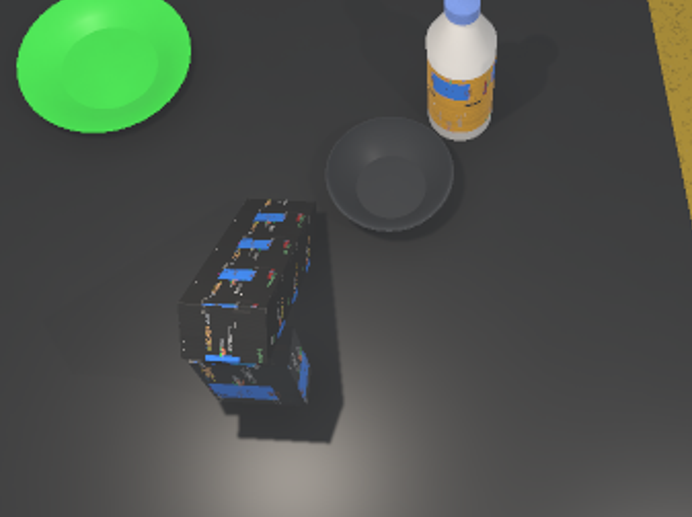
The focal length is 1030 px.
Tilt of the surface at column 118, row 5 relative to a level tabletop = 29°
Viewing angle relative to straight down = 24°
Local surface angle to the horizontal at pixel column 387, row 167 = 1°
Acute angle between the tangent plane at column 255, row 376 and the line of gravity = 0°
